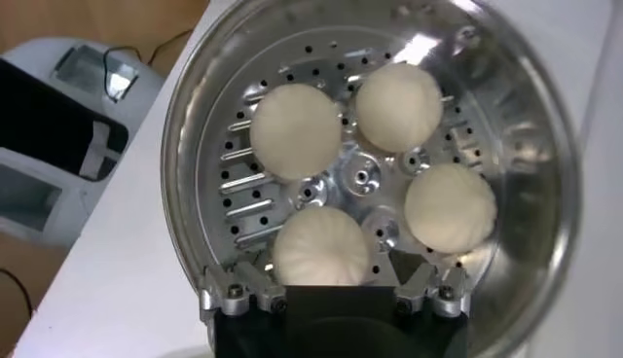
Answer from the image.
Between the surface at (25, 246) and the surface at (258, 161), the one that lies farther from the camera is the surface at (25, 246).
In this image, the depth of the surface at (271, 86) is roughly 285 millimeters.
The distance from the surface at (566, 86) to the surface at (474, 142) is 362 millimeters.
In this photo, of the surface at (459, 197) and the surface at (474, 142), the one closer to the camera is the surface at (459, 197).
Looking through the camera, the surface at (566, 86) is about 525 millimeters away.
